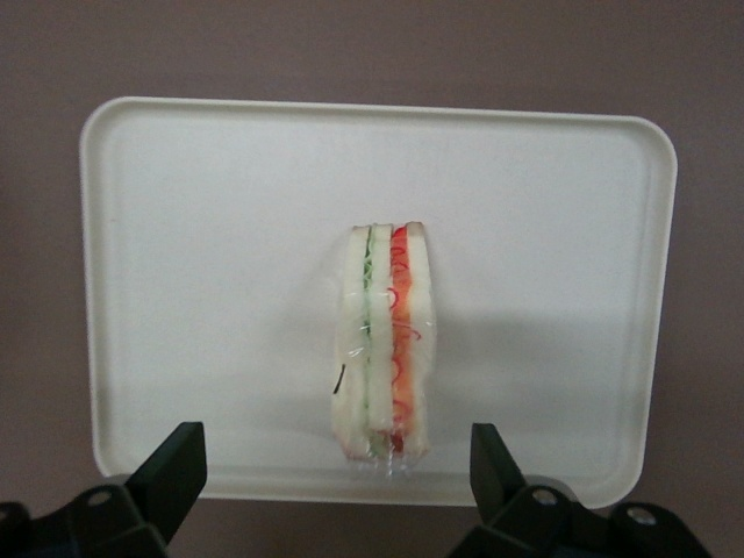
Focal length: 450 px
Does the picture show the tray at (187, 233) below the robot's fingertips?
No.

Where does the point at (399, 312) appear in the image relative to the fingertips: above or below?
The point at (399, 312) appears above the fingertips in the image.

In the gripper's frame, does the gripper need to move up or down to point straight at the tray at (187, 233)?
Move the gripper up.

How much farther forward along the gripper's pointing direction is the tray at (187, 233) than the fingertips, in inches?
5.7 inches in the pointing direction.

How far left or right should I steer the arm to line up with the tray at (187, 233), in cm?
Estimate: 11.0 centimeters left.

